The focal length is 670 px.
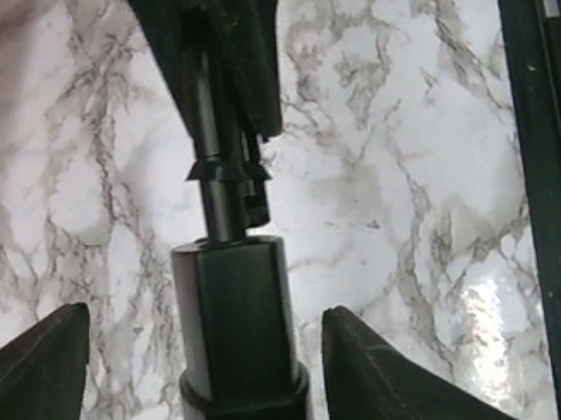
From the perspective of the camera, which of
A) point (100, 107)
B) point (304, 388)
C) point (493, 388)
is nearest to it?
point (304, 388)

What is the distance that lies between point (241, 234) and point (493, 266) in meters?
0.370

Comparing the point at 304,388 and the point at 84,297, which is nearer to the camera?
the point at 304,388

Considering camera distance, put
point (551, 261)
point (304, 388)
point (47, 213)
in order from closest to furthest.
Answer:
point (304, 388)
point (551, 261)
point (47, 213)

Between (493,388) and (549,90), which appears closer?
(493,388)

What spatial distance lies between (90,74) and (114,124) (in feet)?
0.189

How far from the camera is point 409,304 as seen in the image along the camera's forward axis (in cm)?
46.2

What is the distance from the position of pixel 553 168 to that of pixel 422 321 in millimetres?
153

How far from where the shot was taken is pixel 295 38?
567 millimetres

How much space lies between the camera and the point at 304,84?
0.546 metres

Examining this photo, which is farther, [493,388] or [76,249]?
[76,249]

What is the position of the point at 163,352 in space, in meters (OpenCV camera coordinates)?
(-0.081, 0.099, 0.457)

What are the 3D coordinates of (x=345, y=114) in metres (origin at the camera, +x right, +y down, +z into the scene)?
(0.050, -0.074, 0.532)

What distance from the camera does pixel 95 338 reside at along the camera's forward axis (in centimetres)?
46.4

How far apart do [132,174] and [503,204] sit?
0.276 metres

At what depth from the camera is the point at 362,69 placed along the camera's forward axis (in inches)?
21.62

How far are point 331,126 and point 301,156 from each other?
36mm

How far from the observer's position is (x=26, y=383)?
103 mm

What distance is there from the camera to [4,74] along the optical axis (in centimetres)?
57.2

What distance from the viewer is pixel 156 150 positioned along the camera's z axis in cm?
52.8

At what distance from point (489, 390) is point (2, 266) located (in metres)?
0.356

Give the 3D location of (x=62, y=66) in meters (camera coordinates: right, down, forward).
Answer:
(-0.188, -0.124, 0.572)

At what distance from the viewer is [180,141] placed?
0.531m
